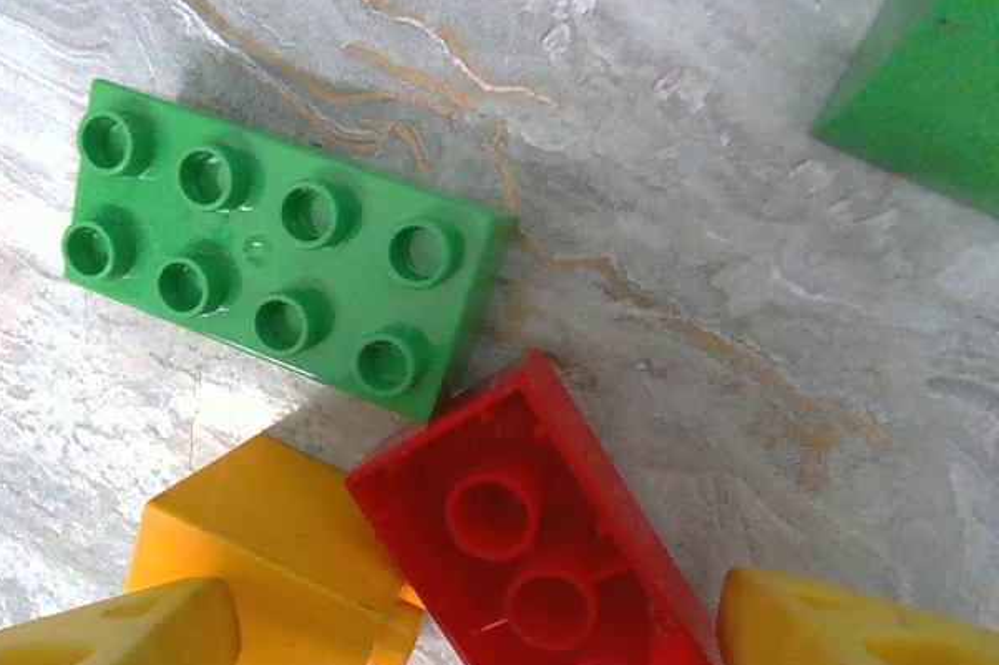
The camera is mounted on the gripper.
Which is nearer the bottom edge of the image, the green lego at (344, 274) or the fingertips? the fingertips
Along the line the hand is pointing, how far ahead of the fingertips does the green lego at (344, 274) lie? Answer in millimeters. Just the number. 19
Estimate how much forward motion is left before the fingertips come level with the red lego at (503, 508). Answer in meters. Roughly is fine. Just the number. 0.01
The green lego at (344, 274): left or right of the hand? left
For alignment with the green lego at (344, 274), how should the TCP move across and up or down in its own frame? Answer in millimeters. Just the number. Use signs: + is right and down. [-19, -44]
